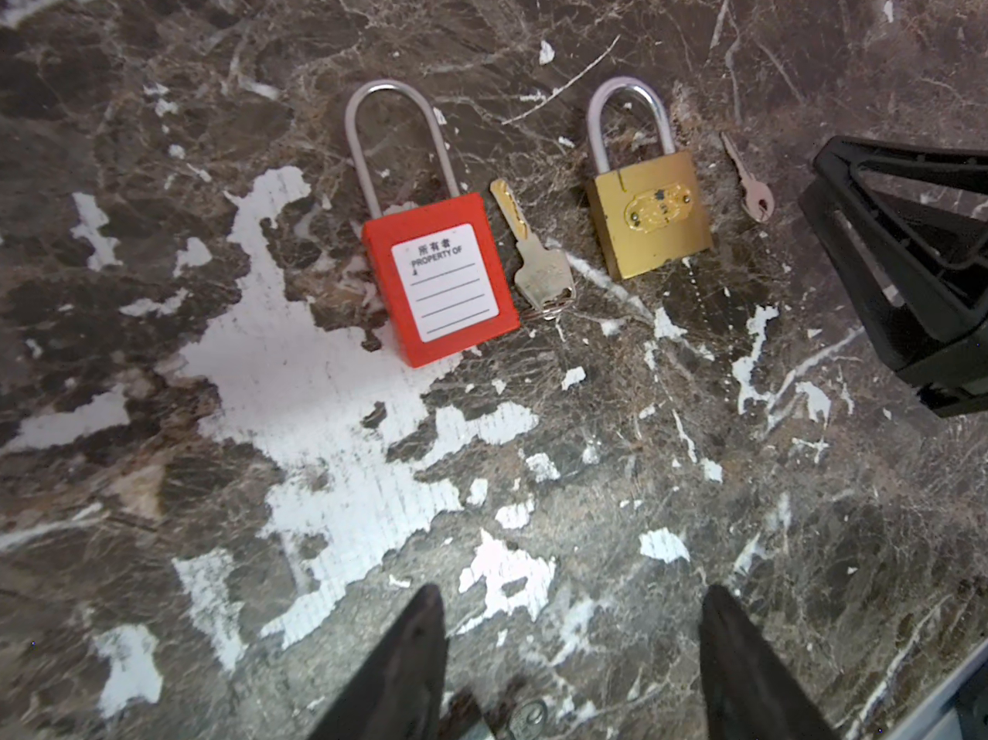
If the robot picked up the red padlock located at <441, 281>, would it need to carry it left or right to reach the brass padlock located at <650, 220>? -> Right.
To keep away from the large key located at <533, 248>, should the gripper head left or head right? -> Right.
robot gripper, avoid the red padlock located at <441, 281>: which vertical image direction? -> Down.
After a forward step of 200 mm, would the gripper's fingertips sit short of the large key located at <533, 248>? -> No.
